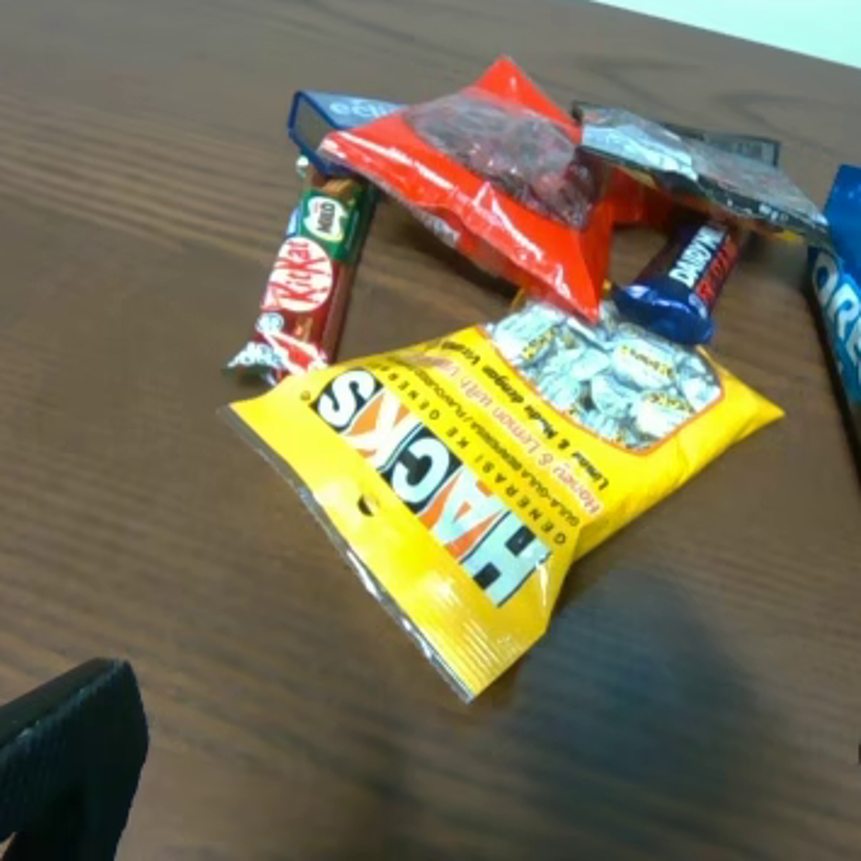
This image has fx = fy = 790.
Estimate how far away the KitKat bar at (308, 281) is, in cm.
28.7
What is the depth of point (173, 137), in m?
0.367
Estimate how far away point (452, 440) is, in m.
0.234
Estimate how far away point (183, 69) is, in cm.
40.7
